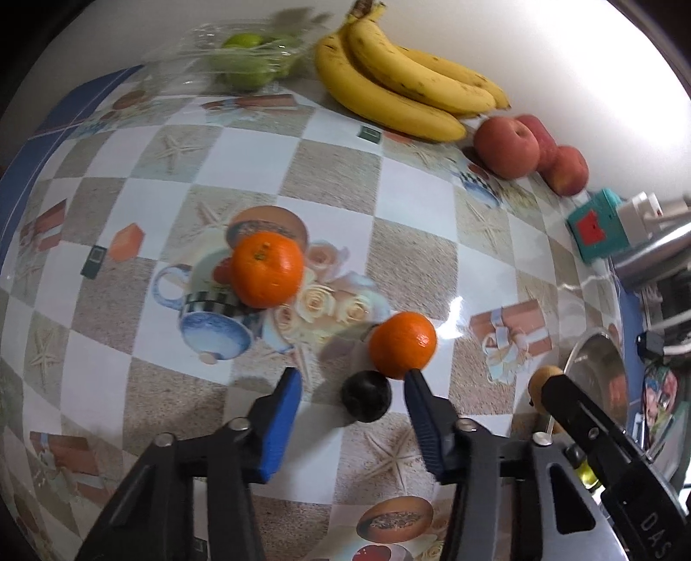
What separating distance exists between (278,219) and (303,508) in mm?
178

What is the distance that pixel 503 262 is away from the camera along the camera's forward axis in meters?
0.194

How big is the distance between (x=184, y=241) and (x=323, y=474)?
0.536ft

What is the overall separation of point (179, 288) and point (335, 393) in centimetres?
11.0

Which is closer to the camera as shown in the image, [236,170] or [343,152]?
[236,170]

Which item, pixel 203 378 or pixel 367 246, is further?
pixel 367 246

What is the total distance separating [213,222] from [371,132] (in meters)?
0.154

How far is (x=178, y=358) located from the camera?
4.90 inches

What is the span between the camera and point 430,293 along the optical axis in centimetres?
17.0

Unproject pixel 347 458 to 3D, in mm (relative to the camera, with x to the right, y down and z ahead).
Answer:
(-1, 87, 132)

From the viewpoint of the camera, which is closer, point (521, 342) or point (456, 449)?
point (456, 449)

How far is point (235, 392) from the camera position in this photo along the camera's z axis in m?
0.128

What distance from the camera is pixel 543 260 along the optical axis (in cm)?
21.3

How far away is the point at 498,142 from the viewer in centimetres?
19.4

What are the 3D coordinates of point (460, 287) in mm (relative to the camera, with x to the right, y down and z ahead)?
(78, -11, 176)

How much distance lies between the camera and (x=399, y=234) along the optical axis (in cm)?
17.4

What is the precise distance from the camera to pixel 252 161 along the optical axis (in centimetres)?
16.4
